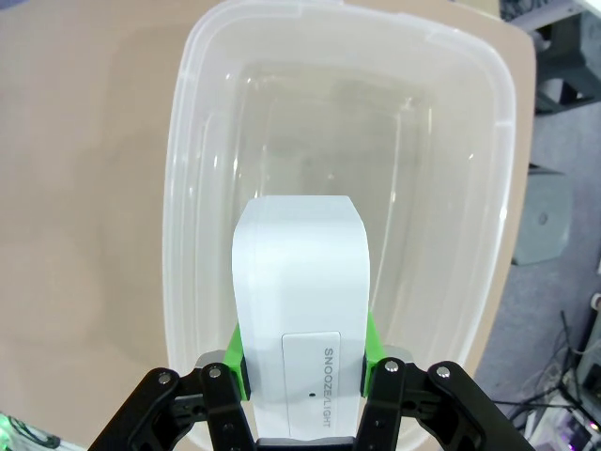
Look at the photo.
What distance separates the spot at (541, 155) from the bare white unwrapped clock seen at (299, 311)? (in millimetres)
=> About 1545 millimetres apart.
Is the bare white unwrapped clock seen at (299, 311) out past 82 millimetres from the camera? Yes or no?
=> Yes.
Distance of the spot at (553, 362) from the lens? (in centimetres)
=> About 147.1 centimetres.
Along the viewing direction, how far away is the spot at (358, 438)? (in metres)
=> The camera is 0.077 metres from the spot at (358, 438).
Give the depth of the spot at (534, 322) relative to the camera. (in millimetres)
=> Depth: 1402 millimetres.
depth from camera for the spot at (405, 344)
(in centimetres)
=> Close to 30.2 centimetres.
